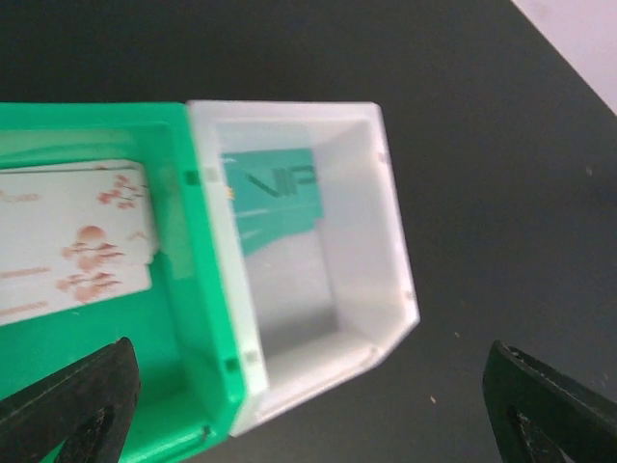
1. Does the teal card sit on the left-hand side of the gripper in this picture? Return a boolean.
true
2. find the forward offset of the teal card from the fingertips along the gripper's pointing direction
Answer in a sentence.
Along the tool axis, the teal card sits beyond the tool tip by 18.0 centimeters.
